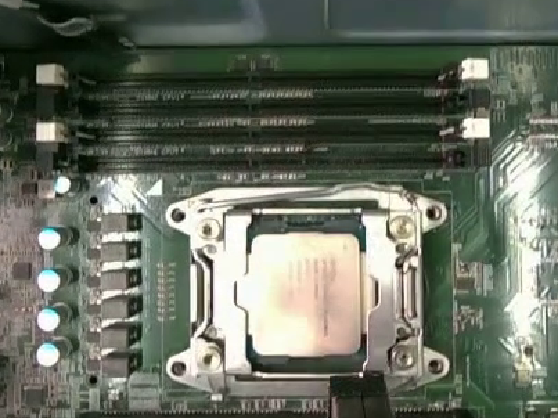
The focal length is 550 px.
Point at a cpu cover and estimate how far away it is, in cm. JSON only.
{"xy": [409, 292], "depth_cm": 19.5}
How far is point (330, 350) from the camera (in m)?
0.193
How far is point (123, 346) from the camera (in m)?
0.194
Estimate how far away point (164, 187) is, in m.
0.203
